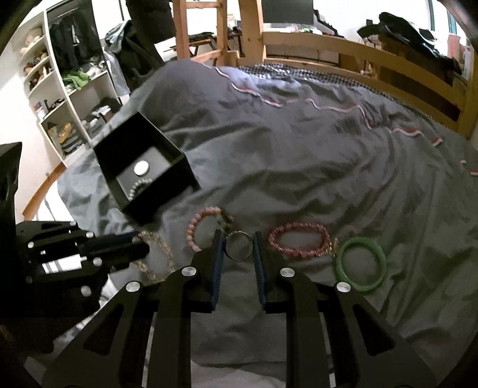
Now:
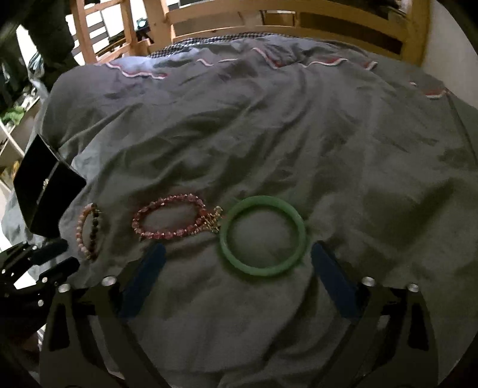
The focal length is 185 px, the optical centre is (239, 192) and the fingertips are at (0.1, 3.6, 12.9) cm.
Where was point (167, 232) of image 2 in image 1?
[303, 251]
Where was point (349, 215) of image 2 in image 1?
[411, 260]
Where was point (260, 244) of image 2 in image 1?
[360, 270]
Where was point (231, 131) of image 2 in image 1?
[350, 183]
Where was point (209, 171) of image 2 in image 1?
[333, 211]
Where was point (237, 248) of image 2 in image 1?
[347, 271]
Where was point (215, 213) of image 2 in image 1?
[334, 243]
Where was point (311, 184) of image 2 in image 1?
[392, 235]
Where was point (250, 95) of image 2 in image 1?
[361, 155]
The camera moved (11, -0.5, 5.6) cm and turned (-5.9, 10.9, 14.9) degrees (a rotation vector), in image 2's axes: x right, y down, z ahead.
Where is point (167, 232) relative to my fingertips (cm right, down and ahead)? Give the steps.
Same point in image 1: (303, 251)
Lens distortion: too large to triangulate
Depth ≈ 15.8 cm
Right of the camera ≈ -6.6 cm
Down from the camera ≈ 3.7 cm
From the fingertips = (right, down, depth) − fingertips = (-6.6, 3.7, 15.8) − (0.1, 3.6, 12.9) = (-6.7, 0.1, 2.9) cm
Is that point where the fingertips would close? no
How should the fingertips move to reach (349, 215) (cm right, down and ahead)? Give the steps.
Same point in image 1: (411, 260)
Lens distortion: too large to triangulate
Depth ≈ 13.8 cm
Right of the camera ≈ 9.5 cm
Down from the camera ≈ 2.0 cm
From the fingertips = (right, down, depth) − fingertips = (9.5, 2.0, 13.8) − (0.1, 3.6, 12.9) = (9.4, -1.6, 0.9) cm
Is that point where the fingertips would close? no
